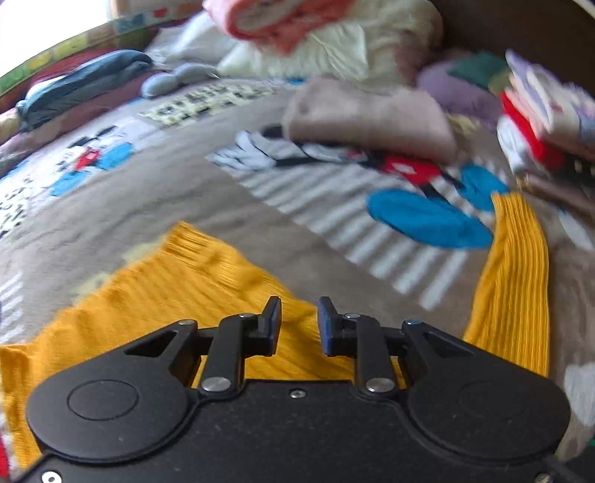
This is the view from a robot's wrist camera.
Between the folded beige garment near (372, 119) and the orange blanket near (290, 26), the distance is 503 mm.
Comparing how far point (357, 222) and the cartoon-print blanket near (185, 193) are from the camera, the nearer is point (357, 222).
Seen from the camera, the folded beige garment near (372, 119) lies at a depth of 342 mm.
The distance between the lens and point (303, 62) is 607 mm.
